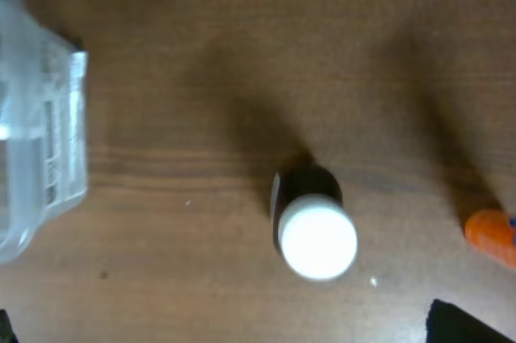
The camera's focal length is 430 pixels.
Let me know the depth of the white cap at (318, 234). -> Close to 16.4 cm.
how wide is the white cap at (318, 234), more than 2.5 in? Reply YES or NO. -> NO.
